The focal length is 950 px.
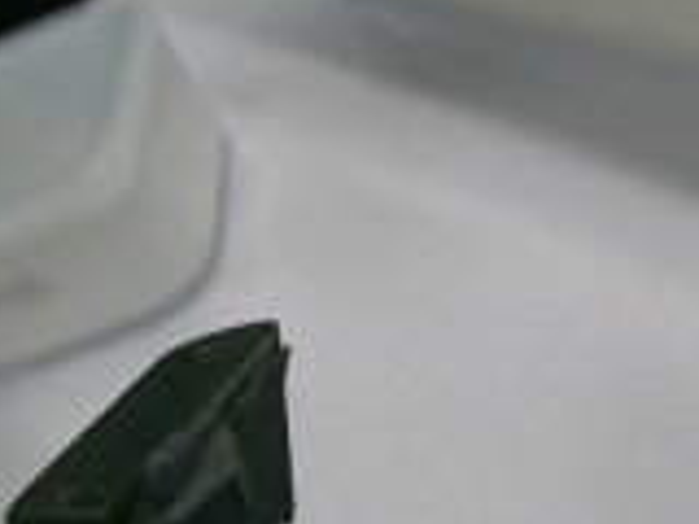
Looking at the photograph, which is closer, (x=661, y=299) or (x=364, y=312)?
(x=661, y=299)

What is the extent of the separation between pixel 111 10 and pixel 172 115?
0.181ft

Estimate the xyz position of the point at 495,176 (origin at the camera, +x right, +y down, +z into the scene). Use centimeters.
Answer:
(5.1, -2.9, 32.6)

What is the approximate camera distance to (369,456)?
274mm

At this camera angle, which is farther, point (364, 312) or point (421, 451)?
point (364, 312)

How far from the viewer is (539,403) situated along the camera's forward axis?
25.7cm

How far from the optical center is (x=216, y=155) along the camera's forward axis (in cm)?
39.2

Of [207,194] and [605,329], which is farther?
[207,194]

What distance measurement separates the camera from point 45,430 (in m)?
0.348

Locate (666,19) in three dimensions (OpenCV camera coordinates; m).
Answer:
(0.108, -0.084, 0.317)

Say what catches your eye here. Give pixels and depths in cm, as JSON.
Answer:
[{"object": "container", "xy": [41, 207], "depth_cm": 32.1}]

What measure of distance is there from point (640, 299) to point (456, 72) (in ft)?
0.483

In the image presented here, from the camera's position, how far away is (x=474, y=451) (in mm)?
257

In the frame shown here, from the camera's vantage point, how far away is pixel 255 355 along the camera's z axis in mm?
94

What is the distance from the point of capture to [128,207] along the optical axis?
1.072ft

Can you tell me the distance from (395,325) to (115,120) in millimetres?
115

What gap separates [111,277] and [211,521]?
0.270 m

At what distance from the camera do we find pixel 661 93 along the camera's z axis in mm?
313
